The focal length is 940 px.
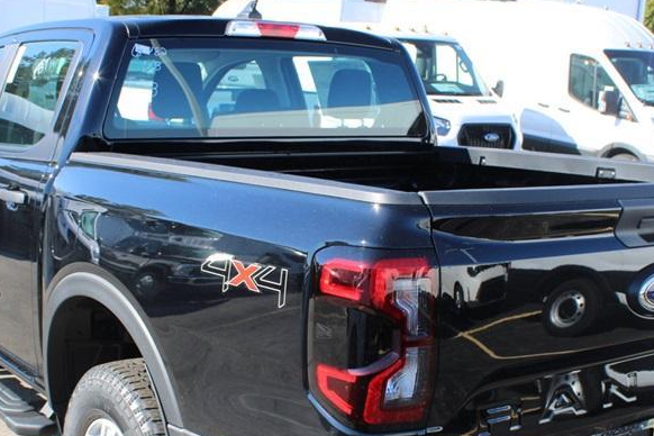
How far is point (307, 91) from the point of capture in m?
4.30

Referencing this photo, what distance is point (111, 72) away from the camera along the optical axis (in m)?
3.58

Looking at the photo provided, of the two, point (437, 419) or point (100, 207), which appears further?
point (100, 207)

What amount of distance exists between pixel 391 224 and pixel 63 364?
177 centimetres

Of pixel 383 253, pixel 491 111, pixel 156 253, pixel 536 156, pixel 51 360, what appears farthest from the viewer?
pixel 491 111

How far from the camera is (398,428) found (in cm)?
229

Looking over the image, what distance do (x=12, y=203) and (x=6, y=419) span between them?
86 cm

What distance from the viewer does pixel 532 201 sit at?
2.45 metres

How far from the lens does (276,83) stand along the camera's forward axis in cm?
419

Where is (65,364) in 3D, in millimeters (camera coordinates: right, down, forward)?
(-989, 555, 3499)

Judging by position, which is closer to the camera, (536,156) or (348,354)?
(348,354)

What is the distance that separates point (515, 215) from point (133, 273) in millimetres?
1224

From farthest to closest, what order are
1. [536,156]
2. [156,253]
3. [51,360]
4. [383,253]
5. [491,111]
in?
[491,111]
[536,156]
[51,360]
[156,253]
[383,253]

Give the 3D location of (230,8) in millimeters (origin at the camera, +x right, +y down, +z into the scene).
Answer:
(-1919, -4167, 18882)

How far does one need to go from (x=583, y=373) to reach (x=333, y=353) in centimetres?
79

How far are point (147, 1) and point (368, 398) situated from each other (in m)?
36.5

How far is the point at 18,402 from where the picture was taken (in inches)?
149

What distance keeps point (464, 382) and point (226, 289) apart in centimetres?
70

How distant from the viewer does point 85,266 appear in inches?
125

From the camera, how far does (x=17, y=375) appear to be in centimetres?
402

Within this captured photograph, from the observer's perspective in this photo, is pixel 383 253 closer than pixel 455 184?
Yes

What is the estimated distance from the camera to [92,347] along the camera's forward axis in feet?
11.6

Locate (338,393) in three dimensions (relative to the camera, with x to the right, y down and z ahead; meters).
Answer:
(0.03, 0.43, 2.28)
